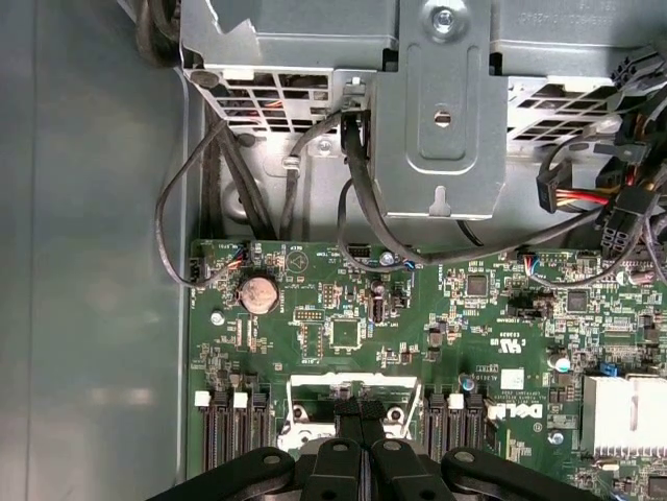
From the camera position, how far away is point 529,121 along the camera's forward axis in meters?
0.204

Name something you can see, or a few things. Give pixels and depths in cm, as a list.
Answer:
- metal drive cage (439, 115): 15.0 cm

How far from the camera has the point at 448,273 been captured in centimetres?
23.3

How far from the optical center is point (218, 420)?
229 millimetres

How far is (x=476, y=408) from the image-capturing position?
0.717 ft

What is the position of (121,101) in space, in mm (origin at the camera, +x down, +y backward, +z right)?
(-60, -158, -82)

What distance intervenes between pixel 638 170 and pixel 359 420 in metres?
0.136

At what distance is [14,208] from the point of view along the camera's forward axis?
0.103 meters

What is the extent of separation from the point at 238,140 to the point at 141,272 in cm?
10.4

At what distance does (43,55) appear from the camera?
4.49 inches

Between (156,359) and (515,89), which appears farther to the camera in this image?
(156,359)

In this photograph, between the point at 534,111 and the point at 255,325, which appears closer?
the point at 534,111

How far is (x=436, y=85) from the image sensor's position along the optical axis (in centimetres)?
15.0

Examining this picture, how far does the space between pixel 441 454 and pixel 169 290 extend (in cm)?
17.4

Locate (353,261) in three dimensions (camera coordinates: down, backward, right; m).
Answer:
(0.003, -0.228, 0.011)

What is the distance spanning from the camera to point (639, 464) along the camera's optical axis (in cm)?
23.5

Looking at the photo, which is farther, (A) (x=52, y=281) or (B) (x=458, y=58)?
(B) (x=458, y=58)

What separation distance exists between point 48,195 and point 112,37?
2.81 inches
